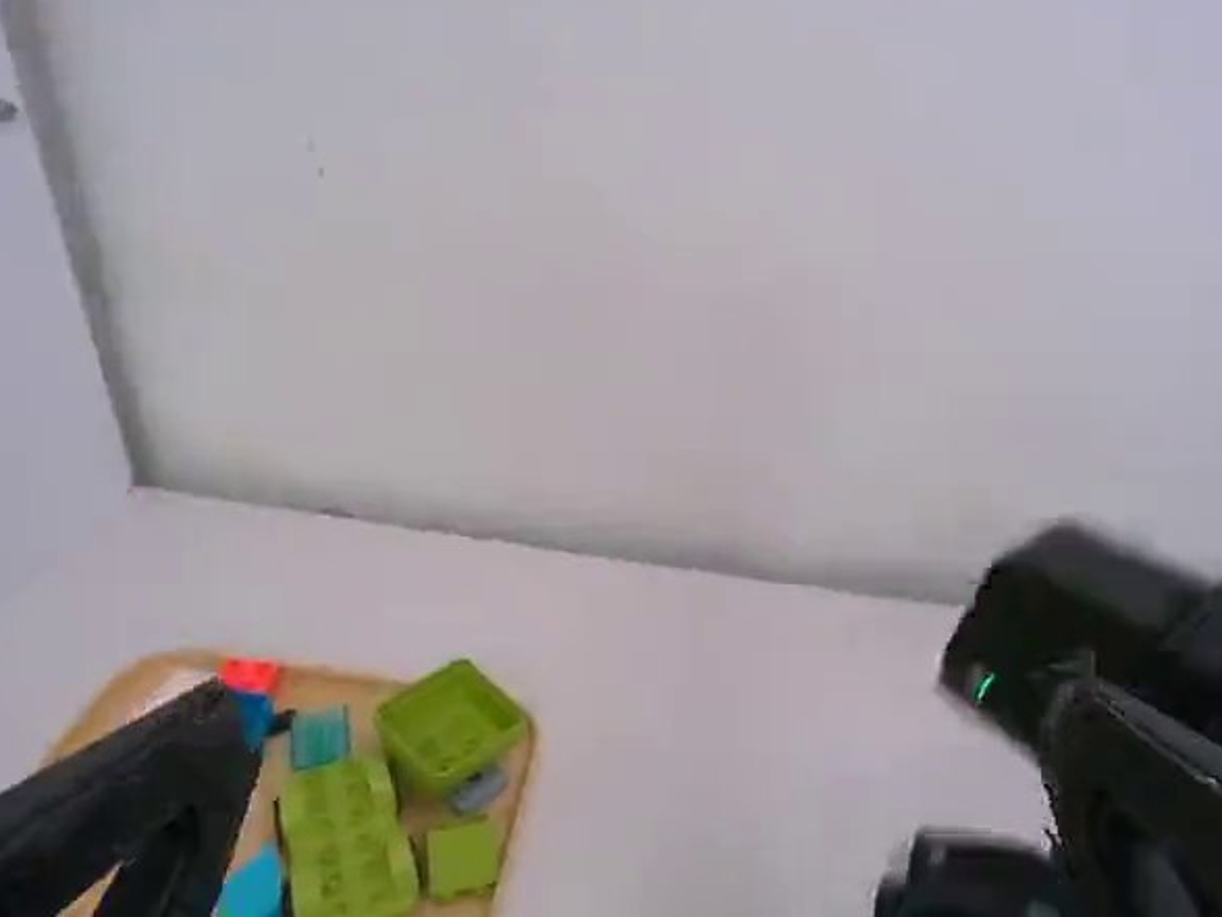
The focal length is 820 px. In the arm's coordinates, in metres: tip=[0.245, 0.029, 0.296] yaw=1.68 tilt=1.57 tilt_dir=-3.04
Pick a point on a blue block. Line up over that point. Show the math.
Blue block: at (481, 791)
Spot straight below the gripper: below the picture
Error right in the picture ~ -0.068 m
Error up in the picture ~ 0.242 m
Picture right, in the arm's axes = (cos(yaw), sin(yaw)) = (cos(1.68), sin(1.68)) = (-0.109, 0.994)
Picture up, in the arm's axes = (-sin(yaw), cos(yaw)) = (-0.994, -0.109)
Move = error right * picture right + error up * picture up = -0.068 * (-0.109, 0.994) + 0.242 * (-0.994, -0.109) = (-0.233, -0.094) m
Goal = tip + move = (0.245, 0.029) + (-0.233, -0.094) = (0.012, -0.065) m
Distance to move = sqrt((-0.233)**2 + (-0.094)**2) = 0.251 m
Lined up before moving (within 0.02 m)? 0.251 >= 0.02, so no
